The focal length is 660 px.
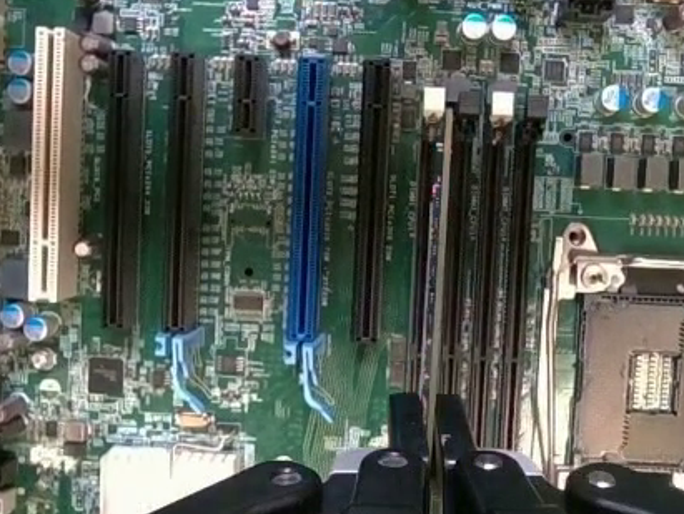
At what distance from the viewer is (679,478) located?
0.703 ft

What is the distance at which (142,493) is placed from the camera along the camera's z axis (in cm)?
22.3

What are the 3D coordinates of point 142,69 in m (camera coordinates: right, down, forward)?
(-0.065, -0.062, 0.215)

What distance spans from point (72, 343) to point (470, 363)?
0.134 meters

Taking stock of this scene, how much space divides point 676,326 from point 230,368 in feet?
0.487

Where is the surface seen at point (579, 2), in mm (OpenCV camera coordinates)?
(74, -80, 197)

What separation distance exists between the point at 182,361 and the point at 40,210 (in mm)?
65

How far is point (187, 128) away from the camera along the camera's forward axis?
0.211m

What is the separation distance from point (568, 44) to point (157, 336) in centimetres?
16.3

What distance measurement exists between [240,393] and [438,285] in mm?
76

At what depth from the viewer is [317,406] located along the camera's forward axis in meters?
0.206

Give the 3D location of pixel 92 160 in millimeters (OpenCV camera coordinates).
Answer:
(-83, -32, 220)

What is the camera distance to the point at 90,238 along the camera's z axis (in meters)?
0.219

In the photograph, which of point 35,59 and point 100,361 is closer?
point 35,59

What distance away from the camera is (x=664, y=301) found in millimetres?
209

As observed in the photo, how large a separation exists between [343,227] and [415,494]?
0.126 meters

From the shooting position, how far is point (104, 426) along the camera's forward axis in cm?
22.9

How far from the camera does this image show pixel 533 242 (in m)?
0.213

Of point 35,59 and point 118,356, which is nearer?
point 35,59

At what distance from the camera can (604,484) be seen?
0.103 m
